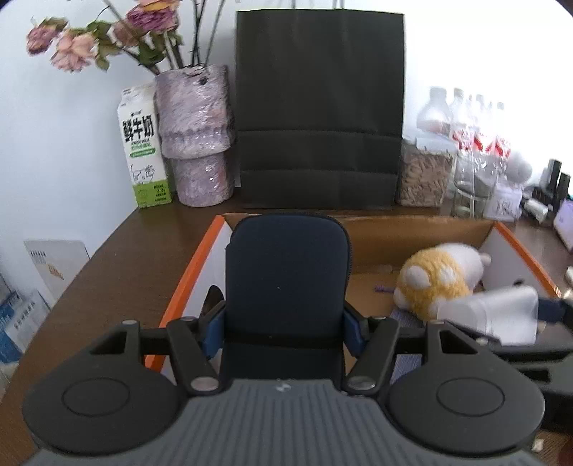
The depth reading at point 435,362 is 61 mm.
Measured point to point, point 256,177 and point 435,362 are 394 mm apart.
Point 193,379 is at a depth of 60 mm.
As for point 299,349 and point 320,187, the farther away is point 320,187.
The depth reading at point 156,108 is 386 mm.
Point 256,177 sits 421 mm from the camera.
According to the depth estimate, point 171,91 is 337 mm from the camera.
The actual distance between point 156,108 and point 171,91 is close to 69 mm.
